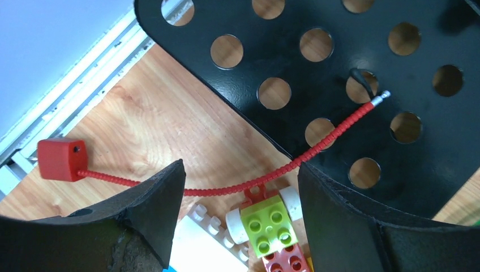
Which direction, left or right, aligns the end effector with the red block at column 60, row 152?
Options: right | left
left
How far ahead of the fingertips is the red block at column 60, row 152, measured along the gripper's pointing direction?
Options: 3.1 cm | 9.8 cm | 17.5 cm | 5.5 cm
3.1 cm
